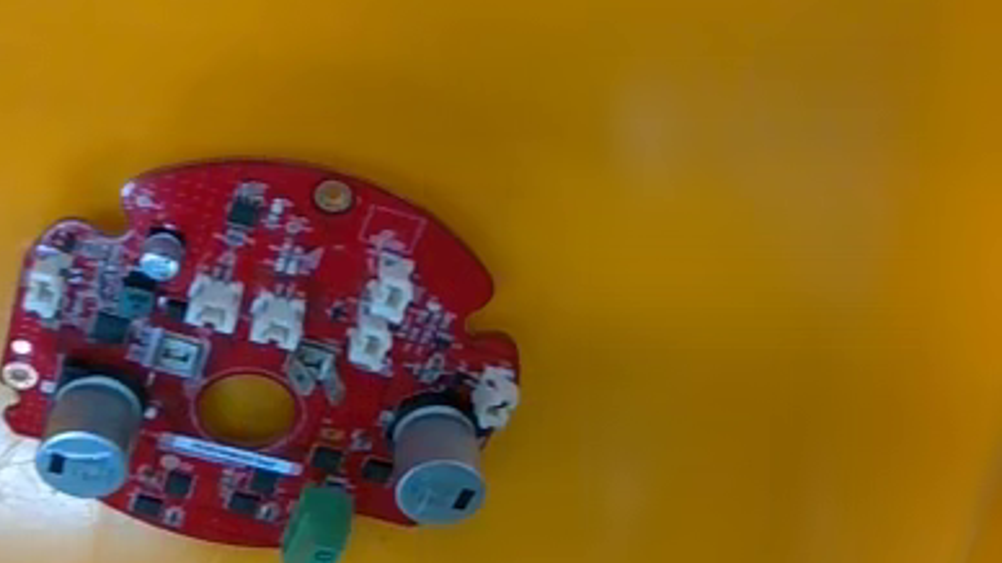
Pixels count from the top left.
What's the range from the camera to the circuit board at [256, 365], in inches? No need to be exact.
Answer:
Depth: 7 in.
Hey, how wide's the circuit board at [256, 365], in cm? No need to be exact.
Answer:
Something like 9 cm.
